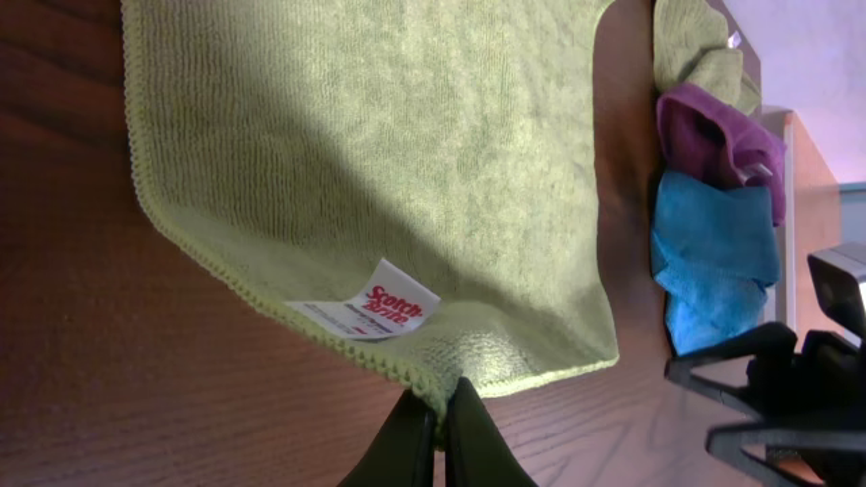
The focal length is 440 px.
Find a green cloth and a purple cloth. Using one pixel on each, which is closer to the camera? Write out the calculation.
Green cloth: pixel (361, 130), depth ≈ 19.2 cm
Purple cloth: pixel (720, 148), depth ≈ 40.5 cm
Comparison: 19.2 < 40.5
Closer to the camera: green cloth
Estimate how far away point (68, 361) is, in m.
0.126
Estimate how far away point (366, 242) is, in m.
0.192
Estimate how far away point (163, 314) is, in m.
0.142
